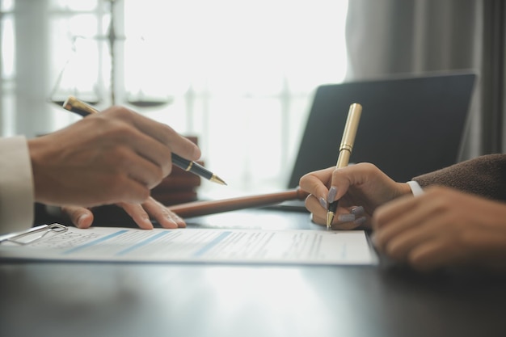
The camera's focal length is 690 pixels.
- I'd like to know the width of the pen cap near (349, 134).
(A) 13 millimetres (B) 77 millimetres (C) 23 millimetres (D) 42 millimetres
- A
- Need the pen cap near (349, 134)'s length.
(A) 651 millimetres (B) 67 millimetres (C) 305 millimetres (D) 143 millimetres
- B
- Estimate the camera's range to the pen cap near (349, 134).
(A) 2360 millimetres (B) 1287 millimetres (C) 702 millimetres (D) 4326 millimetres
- C
